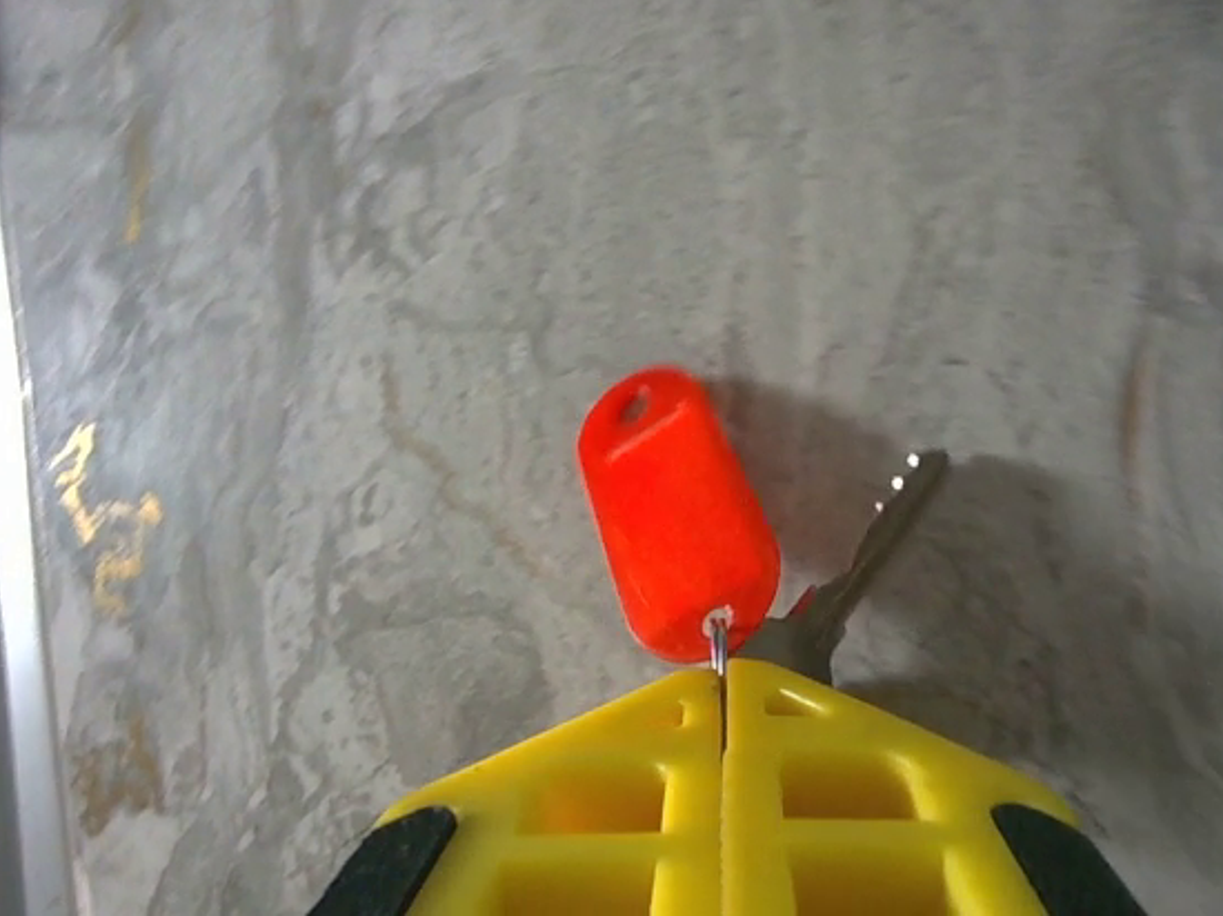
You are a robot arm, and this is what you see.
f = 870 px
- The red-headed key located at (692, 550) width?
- Approximately 2.1 centimetres.
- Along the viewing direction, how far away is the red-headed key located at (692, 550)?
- Approximately 11.2 centimetres.
